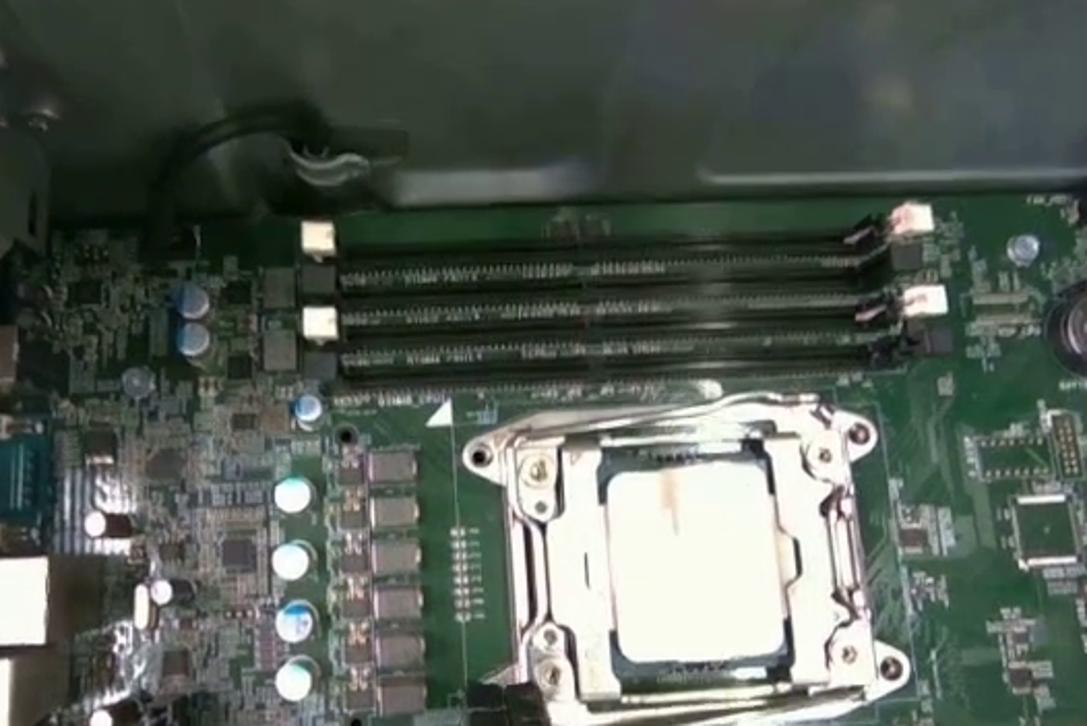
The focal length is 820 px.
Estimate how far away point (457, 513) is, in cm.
19.5
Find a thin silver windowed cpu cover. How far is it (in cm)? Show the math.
Position in the image: (819, 491)
Opposite edges: (510, 584), (857, 545)
Size in pixels = √((857 - 510)² + (584 - 545)²) = 349 px
Actual size ≈ 8.3 cm
Distance = focal length × actual size / size in pixels = 820 × 8.3 / 349 = 19.5 cm
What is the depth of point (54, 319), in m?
0.20
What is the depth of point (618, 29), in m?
0.14
